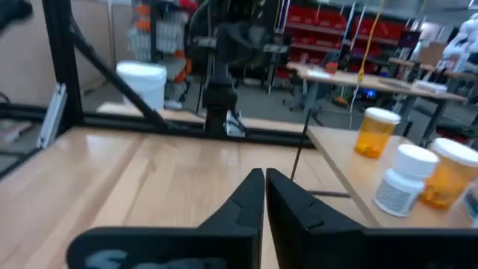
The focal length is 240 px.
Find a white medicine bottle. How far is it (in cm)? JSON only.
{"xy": [400, 189], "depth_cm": 23.5}
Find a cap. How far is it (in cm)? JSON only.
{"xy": [382, 115], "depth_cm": 34.3}
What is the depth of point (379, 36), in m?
4.150
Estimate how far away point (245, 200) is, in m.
0.073
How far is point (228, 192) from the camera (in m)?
0.470
